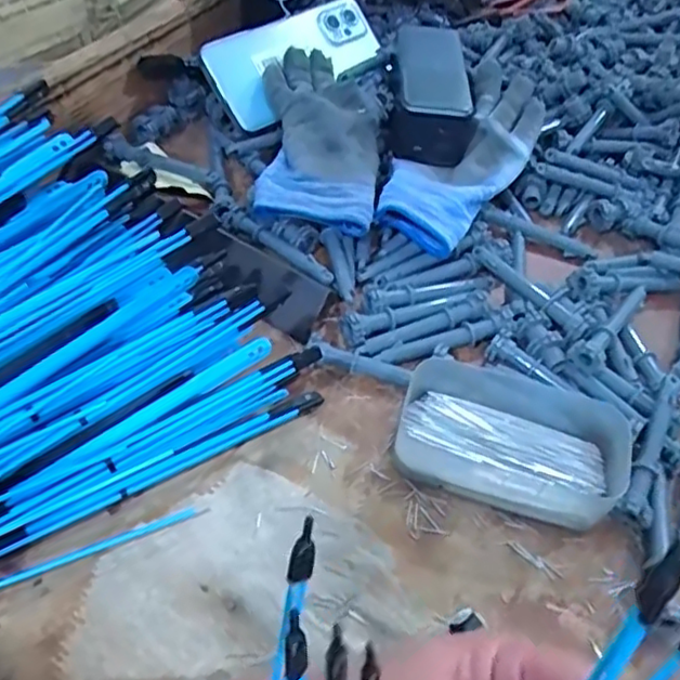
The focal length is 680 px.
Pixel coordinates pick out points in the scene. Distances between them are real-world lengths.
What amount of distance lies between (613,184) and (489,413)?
0.253m

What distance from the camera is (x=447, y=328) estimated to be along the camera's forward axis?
43.7 cm

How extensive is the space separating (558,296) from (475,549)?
0.184 m

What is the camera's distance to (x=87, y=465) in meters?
0.324

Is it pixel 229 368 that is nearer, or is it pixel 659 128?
pixel 229 368

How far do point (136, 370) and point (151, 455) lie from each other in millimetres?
45

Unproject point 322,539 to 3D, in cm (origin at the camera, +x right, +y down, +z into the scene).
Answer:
(-0.9, 10.0, 34.2)

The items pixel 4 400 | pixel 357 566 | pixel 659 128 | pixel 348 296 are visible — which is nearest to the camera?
pixel 4 400

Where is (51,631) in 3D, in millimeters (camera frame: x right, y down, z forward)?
(-130, 131, 306)

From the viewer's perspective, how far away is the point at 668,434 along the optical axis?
0.381m

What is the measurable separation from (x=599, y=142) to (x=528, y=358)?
25.5 centimetres

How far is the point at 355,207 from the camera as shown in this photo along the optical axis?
1.508 feet

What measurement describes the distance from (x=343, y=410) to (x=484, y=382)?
8.3 cm

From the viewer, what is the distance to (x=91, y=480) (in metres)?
0.330

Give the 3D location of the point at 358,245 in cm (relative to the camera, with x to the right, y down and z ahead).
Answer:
(1.3, -6.7, 48.2)

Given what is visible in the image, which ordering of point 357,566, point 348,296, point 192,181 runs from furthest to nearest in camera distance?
1. point 192,181
2. point 348,296
3. point 357,566

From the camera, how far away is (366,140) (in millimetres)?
498

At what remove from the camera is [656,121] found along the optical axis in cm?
56.9

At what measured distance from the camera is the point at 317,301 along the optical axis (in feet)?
1.390

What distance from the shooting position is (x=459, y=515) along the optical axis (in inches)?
14.14

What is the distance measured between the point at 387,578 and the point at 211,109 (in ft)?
1.358

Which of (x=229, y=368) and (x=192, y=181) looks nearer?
(x=229, y=368)

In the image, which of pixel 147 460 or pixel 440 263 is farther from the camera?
pixel 440 263
